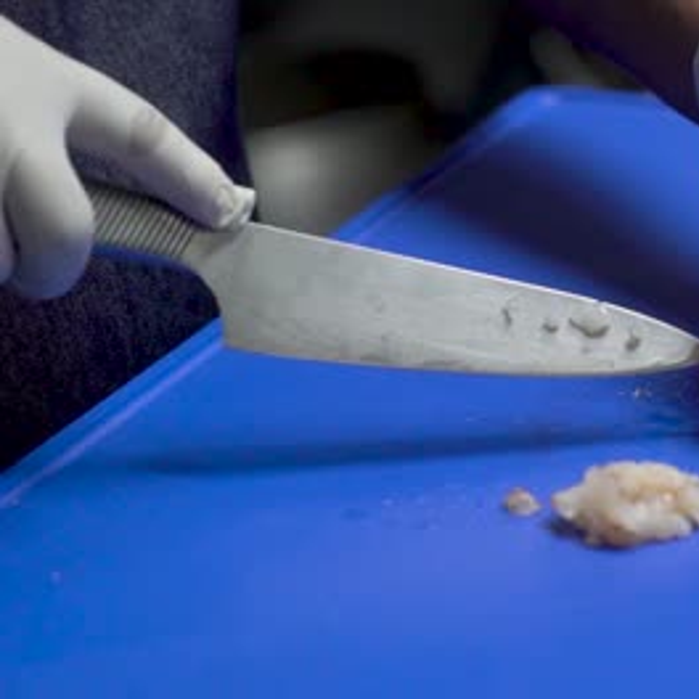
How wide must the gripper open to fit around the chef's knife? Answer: The physical width of the chef's knife comes out to 4 cm.
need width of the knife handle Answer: A grasp on the knife handle requires a jaw opening of about 2 cm.
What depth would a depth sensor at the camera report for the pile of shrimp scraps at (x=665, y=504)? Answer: Relative to the camera, the pile of shrimp scraps at (x=665, y=504) sits at a depth of 97 cm.
